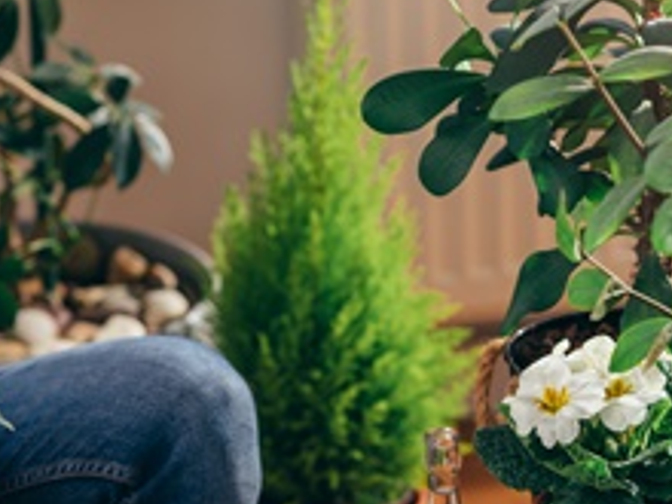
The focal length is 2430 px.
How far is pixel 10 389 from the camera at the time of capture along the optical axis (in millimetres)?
2002

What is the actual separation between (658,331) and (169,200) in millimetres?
1828

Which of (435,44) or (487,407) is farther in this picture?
(435,44)

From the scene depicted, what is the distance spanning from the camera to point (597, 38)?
5.62 ft

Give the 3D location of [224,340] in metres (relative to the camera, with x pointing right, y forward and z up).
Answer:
(-0.12, 2.68, -0.10)

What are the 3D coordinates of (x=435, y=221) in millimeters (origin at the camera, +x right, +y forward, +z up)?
(126, 3091, 39)

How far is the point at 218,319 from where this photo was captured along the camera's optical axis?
2692 millimetres

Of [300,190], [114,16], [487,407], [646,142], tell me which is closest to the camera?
[646,142]

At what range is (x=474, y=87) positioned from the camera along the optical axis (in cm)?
167

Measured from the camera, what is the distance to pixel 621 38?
5.55ft

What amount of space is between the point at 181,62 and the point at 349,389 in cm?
72

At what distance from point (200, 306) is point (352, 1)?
0.48 metres

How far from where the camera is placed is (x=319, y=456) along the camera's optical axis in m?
2.62

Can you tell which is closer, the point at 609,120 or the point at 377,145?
the point at 609,120

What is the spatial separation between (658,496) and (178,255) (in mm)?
1427

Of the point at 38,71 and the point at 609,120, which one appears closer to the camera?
the point at 609,120

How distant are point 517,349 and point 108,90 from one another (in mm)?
1062

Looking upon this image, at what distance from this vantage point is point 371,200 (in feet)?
8.72

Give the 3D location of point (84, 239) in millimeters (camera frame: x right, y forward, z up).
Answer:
(-307, 2947, 15)

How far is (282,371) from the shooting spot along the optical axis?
2.61 metres

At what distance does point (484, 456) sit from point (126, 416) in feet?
1.60

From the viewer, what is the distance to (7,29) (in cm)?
277

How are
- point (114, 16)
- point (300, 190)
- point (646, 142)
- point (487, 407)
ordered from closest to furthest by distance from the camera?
point (646, 142) → point (487, 407) → point (300, 190) → point (114, 16)
